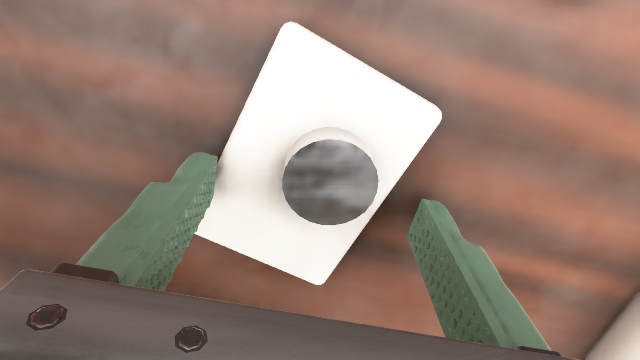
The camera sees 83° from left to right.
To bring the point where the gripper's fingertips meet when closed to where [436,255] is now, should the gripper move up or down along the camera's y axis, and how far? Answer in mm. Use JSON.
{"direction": "down", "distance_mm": 19}

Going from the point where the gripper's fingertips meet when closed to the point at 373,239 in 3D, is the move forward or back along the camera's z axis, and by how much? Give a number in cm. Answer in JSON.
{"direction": "forward", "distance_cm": 2.6}

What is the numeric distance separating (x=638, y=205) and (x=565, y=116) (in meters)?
0.064

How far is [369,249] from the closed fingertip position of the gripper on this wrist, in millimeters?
47

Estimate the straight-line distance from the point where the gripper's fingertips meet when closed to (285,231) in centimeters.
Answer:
2.3

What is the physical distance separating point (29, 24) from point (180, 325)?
0.461 ft

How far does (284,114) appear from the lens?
138 millimetres

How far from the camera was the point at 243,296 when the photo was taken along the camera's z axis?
0.635 ft

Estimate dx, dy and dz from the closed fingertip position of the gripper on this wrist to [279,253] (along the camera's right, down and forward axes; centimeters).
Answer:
(-1.8, 2.6, 1.4)

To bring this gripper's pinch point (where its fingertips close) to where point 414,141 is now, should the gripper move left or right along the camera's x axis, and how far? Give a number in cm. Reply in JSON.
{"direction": "right", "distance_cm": 3.8}

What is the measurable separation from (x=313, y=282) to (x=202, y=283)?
0.060 m

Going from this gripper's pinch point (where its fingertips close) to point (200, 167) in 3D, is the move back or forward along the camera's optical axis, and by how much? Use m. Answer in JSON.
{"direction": "back", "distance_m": 0.021}

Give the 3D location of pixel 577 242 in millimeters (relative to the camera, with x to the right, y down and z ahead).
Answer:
(128, 31, 180)

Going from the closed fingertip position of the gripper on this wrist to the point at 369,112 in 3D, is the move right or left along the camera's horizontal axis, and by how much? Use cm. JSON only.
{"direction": "right", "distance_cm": 2.0}

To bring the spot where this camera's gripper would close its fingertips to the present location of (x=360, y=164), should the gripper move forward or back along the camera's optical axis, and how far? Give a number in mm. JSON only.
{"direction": "back", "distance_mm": 21}

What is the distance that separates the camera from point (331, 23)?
135mm

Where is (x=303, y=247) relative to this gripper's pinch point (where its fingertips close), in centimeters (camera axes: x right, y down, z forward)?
(-0.7, 2.3, 1.3)

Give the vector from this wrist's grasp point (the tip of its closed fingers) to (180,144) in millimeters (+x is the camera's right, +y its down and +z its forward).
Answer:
(-59, -23, 3)

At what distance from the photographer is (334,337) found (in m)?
0.062

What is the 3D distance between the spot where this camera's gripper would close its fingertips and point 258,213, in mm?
27
